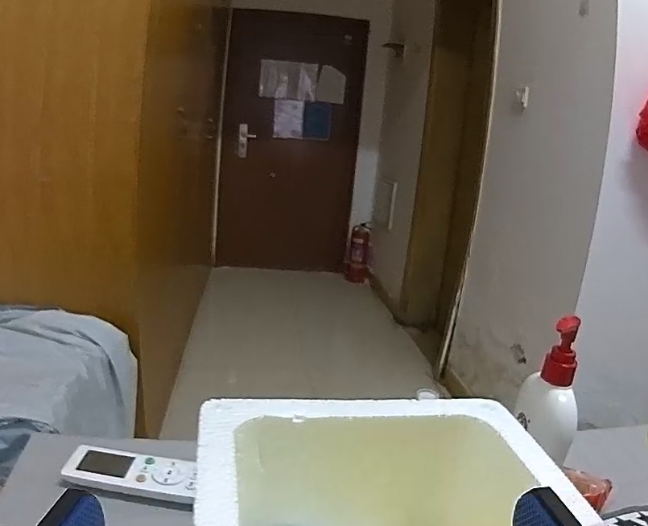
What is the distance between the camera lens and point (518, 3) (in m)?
1.72

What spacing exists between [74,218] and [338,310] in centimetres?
212.9

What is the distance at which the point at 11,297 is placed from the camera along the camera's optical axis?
1.24m

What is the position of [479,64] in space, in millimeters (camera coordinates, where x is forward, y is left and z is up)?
(2200, -746, 986)

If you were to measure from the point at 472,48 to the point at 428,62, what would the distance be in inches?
12.53

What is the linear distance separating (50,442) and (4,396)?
1.993 ft

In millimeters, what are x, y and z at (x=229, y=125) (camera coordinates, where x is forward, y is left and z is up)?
(3625, 703, 1057)

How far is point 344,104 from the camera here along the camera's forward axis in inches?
145.78

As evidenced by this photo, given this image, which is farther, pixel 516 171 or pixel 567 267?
pixel 516 171

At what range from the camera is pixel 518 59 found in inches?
68.74

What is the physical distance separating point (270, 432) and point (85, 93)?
1192 millimetres

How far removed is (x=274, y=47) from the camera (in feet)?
11.57

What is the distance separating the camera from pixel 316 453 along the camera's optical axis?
25.3 centimetres

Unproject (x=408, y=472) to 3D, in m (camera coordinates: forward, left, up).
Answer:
(0.263, -0.050, -0.119)

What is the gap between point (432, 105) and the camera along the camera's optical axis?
2672 millimetres

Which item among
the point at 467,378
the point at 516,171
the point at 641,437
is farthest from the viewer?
the point at 467,378

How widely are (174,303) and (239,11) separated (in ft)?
8.37

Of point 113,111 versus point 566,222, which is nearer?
point 113,111

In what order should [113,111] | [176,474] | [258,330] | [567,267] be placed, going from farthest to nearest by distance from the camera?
[258,330]
[567,267]
[113,111]
[176,474]

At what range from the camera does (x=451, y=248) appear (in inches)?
103.65

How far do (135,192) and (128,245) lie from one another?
0.473 feet

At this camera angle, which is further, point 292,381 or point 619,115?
point 292,381

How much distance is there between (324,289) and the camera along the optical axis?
3549mm
